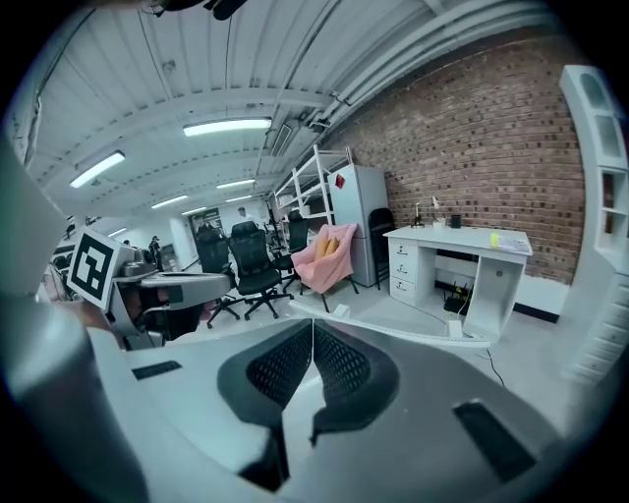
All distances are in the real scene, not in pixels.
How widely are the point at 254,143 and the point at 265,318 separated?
3.655 meters

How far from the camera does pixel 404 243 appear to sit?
4.106 feet

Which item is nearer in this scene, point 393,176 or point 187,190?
point 393,176

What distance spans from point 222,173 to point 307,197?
324.2cm

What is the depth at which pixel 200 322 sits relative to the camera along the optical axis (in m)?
1.611

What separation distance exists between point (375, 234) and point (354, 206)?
1.345ft

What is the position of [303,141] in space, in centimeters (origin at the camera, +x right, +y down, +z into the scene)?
(-23.3, -223.9, 278.8)

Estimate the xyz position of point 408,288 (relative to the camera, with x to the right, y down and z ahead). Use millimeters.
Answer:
(943, 418, 1315)

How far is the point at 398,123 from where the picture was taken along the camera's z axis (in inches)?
52.32

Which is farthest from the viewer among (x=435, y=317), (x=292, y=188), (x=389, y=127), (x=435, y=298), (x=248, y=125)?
(x=292, y=188)

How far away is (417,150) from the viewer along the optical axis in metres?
1.287

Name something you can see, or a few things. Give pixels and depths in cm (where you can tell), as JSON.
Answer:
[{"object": "chair", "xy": [326, 263], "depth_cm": 149.7}, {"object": "desk", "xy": [462, 241]}]

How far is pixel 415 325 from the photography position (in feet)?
3.554

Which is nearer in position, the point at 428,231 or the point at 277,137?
the point at 428,231

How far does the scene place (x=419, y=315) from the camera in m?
1.173

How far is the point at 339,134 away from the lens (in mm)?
2260

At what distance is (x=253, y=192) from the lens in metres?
5.315

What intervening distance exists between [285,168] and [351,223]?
4.044m
